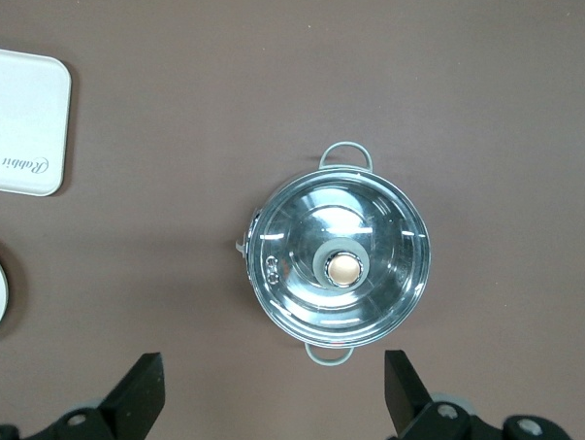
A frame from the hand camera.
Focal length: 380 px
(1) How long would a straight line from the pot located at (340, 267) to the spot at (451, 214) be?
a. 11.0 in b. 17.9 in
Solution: a
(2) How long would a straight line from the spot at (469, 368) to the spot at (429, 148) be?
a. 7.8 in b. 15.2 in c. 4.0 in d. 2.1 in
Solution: b
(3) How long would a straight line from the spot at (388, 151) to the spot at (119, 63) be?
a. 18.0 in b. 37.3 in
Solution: a
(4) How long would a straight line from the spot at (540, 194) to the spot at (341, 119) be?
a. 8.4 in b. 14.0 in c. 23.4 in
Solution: b
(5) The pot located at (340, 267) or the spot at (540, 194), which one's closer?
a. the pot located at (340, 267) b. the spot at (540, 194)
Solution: a
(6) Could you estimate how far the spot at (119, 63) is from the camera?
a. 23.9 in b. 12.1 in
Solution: a
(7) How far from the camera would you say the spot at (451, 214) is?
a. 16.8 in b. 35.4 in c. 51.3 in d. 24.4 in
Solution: d
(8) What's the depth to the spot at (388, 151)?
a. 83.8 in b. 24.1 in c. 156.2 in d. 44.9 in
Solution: b
